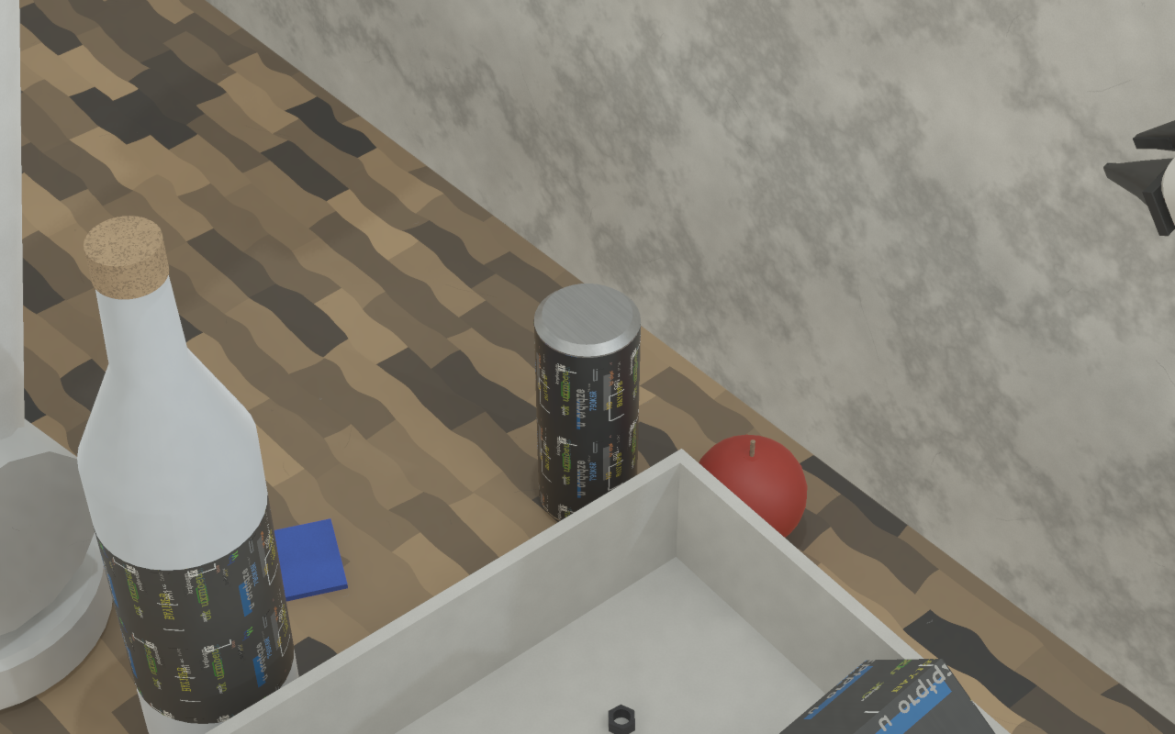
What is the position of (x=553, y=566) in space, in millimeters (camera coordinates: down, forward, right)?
(97, 961, -16)

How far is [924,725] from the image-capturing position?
0.785 metres

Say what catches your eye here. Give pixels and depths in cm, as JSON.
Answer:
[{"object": "tile", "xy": [309, 560], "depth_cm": 103.1}, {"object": "nut", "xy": [624, 714], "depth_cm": 95.7}]

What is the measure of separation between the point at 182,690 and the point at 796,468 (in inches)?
13.02

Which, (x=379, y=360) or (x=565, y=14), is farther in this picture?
(x=565, y=14)

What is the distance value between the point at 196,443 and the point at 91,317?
1.290ft

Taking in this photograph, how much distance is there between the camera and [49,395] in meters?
1.124

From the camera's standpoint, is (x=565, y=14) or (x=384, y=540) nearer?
(x=384, y=540)

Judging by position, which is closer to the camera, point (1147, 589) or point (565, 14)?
point (1147, 589)

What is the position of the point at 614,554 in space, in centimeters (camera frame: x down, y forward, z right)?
(9.4, 99.1, 1.4)

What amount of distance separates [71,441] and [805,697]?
43.3 cm

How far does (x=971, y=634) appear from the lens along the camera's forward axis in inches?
39.34

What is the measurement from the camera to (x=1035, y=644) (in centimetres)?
99.4

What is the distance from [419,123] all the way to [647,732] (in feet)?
2.770

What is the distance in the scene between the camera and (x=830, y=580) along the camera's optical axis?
92.8cm

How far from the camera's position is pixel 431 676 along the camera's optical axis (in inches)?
37.22

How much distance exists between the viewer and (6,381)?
0.892m

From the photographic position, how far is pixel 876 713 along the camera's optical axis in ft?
2.562
